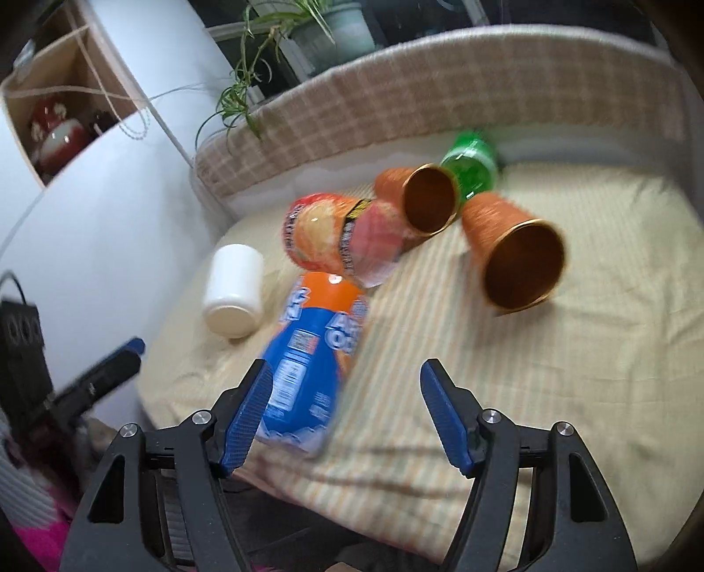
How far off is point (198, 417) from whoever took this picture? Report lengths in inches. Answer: 2.7 in
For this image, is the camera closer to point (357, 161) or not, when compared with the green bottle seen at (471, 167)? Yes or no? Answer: no
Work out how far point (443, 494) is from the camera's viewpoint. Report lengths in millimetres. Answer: 119 mm
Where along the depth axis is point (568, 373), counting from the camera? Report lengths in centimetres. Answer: 12.7 cm
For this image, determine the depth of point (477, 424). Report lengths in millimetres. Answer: 70 mm
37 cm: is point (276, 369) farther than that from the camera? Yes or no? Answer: no
